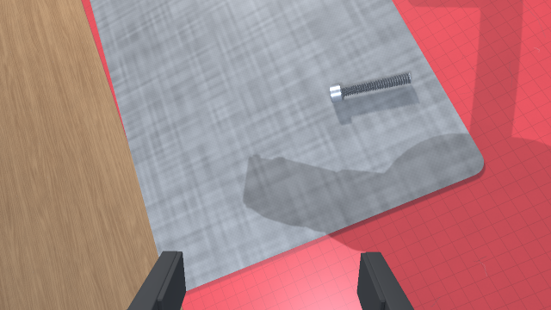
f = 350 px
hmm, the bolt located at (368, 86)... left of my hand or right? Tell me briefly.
My answer: right.
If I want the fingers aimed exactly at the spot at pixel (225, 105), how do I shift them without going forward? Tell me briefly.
Roughly 3.8 centimetres to the left and 3.9 centimetres up.
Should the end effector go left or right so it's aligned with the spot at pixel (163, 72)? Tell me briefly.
Looks like left.
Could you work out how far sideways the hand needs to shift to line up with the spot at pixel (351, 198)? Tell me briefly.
Just about 5.6 centimetres to the right.
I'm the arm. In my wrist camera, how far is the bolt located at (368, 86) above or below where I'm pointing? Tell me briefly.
Should be 5.9 centimetres up.
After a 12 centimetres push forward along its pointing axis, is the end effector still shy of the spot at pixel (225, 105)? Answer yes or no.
yes
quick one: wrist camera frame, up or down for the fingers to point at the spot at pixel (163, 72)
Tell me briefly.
Move the hand up.
